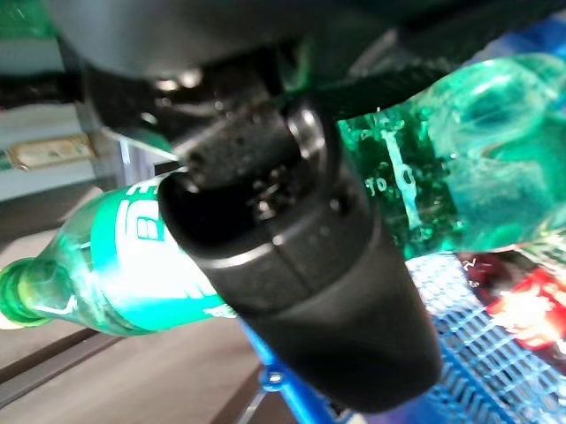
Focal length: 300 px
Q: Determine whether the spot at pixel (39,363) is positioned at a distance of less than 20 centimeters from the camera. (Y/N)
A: N
